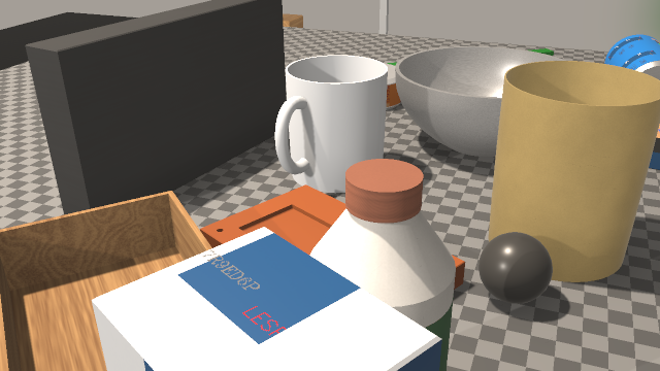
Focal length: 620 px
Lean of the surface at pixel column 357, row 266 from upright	34 degrees
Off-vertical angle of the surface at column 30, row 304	90 degrees
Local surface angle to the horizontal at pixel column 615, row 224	89 degrees
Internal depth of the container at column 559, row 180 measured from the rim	12 centimetres
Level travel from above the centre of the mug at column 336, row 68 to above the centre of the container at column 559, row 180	19 centimetres
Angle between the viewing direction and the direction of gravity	63 degrees
